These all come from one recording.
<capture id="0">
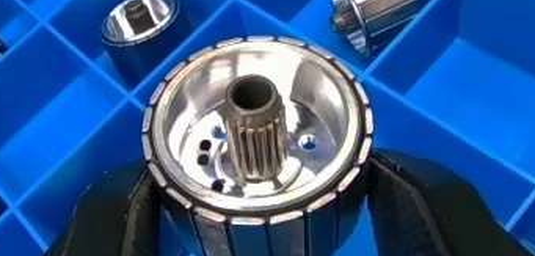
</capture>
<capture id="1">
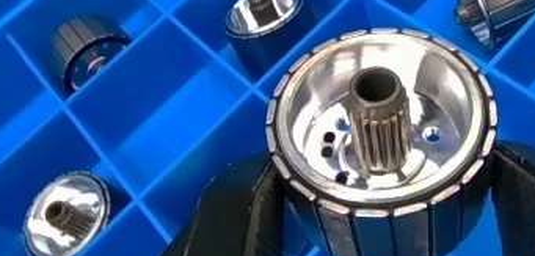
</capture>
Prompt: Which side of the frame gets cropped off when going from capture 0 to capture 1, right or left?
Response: right

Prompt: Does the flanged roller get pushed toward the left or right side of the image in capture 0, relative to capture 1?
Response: left

